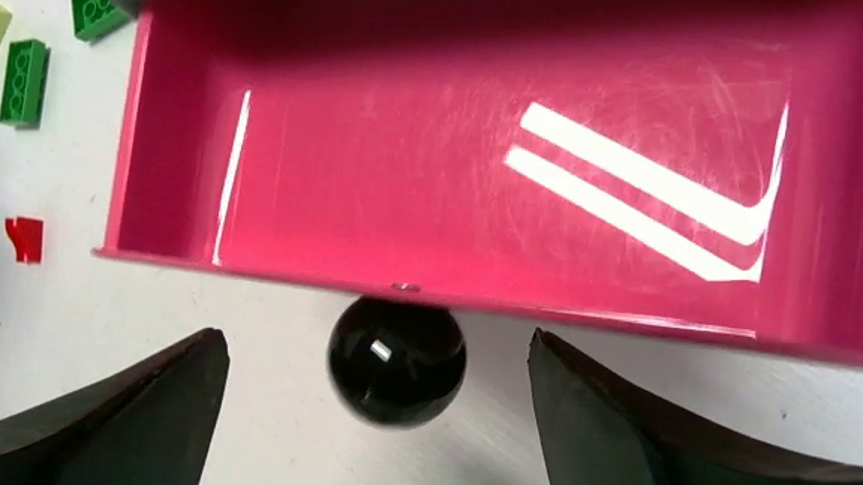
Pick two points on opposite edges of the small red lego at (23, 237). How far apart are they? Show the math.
True size ≈ 3.3 cm
Endpoints: (23, 217), (23, 262)
Apparent size = 262 − 217 = 45 px
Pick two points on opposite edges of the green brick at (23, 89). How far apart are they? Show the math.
True size ≈ 6.9 cm
Endpoints: (18, 126), (31, 39)
Apparent size = √((31 − 18)² + (126 − 39)²) = 88 px
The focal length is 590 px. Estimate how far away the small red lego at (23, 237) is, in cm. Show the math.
Depth = focal length × true size ÷ apparent size = 590 × 3.3 ÷ 45 = 43.3 cm
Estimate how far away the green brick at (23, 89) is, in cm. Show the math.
Depth = focal length × true size ÷ apparent size = 590 × 6.9 ÷ 88 = 46.3 cm
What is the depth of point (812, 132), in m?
0.114
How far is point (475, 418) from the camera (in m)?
0.277
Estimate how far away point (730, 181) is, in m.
0.120
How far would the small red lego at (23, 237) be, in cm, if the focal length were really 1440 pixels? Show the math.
Depth = focal length × true size ÷ apparent size = 1440 × 3.3 ÷ 45 = 105.6 cm
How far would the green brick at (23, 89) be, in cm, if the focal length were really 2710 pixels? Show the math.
Depth = focal length × true size ÷ apparent size = 2710 × 6.9 ÷ 88 = 212.5 cm
